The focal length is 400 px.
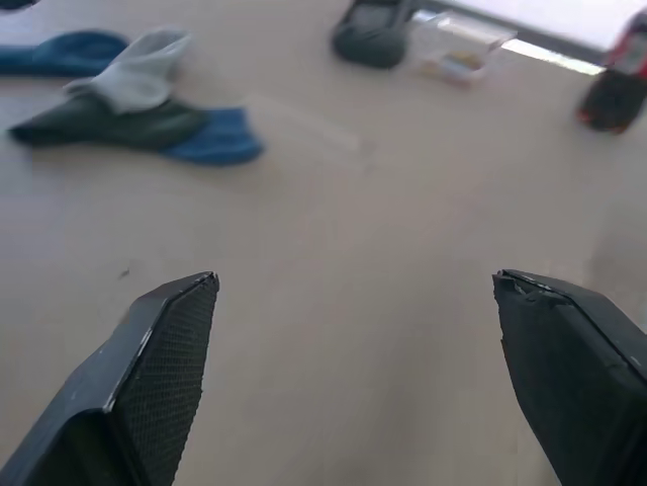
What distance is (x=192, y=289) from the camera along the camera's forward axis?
0.282 feet

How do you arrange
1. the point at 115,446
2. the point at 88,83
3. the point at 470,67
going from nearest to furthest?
the point at 115,446 < the point at 88,83 < the point at 470,67

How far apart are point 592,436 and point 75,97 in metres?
0.430

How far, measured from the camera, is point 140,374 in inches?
2.39

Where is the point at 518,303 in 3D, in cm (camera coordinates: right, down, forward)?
(4.5, 1.3, 8.8)

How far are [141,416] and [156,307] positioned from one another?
0.065 feet

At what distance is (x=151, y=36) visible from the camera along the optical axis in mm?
451

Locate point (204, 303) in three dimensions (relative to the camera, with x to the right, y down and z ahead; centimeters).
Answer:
(-2.7, 1.4, 9.3)

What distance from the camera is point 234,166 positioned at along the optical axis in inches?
14.16

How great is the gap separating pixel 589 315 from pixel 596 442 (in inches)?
0.81

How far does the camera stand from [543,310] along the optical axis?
0.078 meters

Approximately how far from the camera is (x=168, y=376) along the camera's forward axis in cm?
7.0

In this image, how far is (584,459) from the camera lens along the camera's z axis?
0.212 ft

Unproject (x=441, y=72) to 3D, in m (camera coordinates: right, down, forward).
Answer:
(0.175, -0.242, 0.557)

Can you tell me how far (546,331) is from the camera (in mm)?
76

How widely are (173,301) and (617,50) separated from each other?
0.564 meters

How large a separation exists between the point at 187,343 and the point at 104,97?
36.7cm

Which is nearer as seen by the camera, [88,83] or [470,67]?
[88,83]

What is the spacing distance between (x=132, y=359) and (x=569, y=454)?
75mm

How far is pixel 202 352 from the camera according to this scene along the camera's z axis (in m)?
0.094

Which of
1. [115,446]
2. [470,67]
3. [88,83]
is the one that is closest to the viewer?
[115,446]

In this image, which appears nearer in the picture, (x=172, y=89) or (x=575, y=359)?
(x=575, y=359)

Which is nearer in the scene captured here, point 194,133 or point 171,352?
point 171,352
